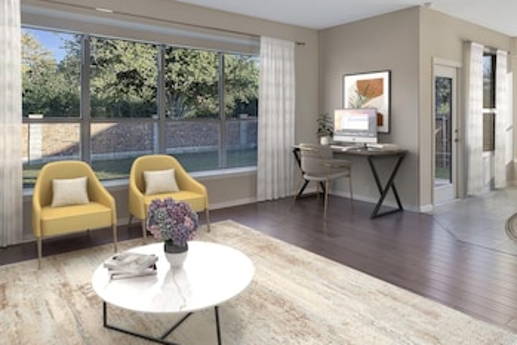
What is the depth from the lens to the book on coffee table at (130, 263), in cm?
244.7
